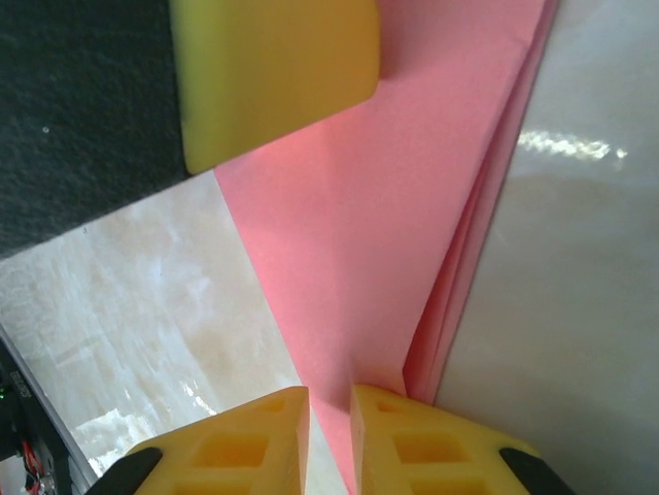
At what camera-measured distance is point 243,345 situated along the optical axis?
12.1 centimetres

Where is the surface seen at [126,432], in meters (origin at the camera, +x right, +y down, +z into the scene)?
(-0.105, 0.093, 0.207)

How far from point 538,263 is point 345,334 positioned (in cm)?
4.4

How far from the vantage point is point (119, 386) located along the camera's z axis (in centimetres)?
20.0

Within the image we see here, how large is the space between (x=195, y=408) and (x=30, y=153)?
5.44 inches

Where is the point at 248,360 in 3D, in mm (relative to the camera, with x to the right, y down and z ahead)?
(-24, 32, 120)

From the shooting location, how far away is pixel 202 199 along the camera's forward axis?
12.0 cm

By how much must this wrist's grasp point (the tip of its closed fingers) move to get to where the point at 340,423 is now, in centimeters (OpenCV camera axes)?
(0.2, 0.6, 0.4)

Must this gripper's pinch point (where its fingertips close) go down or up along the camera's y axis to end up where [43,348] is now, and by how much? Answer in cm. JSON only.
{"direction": "down", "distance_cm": 3.4}

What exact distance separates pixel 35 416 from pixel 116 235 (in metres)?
0.261

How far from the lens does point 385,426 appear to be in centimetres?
7.0

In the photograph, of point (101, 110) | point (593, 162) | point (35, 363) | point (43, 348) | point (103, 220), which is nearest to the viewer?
point (101, 110)

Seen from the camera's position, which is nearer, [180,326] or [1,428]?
[180,326]

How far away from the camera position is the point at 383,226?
7.9 centimetres

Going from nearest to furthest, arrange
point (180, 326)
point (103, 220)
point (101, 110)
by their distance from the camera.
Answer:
point (101, 110), point (180, 326), point (103, 220)

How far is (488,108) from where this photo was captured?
0.062 m

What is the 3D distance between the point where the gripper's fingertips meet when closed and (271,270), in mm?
36

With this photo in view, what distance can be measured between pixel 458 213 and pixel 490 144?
12 millimetres

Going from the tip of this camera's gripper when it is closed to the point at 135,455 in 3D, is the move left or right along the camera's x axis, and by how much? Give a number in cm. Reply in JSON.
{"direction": "left", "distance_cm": 3.1}

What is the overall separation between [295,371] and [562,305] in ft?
0.224

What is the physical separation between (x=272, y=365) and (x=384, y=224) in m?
0.057

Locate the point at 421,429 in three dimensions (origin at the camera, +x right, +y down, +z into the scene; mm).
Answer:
(16, 31, 70)

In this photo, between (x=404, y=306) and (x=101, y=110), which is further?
(x=404, y=306)

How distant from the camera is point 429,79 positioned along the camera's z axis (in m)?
0.066

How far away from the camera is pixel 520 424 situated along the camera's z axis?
68mm

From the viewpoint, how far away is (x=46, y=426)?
12.56 inches

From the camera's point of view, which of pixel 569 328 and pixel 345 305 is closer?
pixel 569 328
